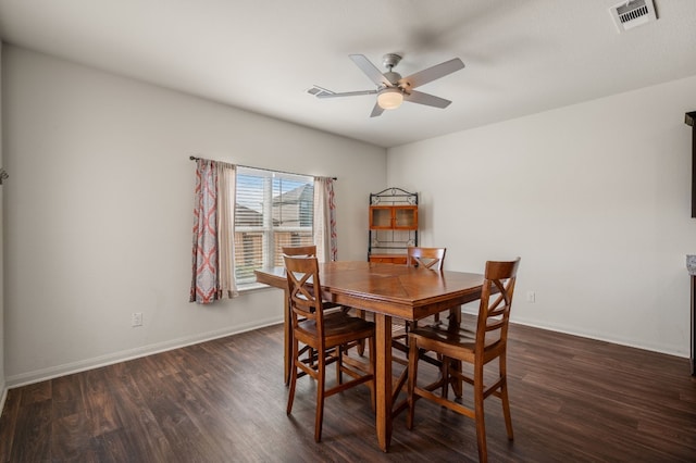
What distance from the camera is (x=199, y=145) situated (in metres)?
3.45

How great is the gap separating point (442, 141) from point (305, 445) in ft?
14.2

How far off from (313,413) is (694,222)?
3799 mm

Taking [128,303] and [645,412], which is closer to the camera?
[645,412]

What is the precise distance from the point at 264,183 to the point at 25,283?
94.8 inches

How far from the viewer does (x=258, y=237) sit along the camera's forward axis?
4066mm

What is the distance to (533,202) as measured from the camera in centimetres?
397

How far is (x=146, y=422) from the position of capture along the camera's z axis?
202cm

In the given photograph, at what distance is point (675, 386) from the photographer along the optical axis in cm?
244

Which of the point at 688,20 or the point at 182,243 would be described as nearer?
the point at 688,20

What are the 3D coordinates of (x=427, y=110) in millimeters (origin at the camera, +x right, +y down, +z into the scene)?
(944, -1433, 3771)

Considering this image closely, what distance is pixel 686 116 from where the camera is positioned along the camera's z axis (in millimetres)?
2795

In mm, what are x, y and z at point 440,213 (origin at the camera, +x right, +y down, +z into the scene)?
(1421, -274, 4879)

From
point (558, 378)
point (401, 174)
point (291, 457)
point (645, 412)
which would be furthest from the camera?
point (401, 174)

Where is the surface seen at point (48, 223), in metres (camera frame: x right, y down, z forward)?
(-2.44, -0.07, 2.60)

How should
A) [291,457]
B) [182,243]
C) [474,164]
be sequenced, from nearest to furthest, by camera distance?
1. [291,457]
2. [182,243]
3. [474,164]

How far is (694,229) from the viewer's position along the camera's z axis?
9.80 ft

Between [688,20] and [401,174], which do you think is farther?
[401,174]

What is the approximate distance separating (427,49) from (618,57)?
1.60 metres

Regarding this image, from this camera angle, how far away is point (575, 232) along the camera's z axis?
3654 mm

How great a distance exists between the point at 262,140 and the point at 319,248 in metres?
1.63

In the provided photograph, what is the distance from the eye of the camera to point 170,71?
2.86 meters

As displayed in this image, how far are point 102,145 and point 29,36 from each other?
846 mm
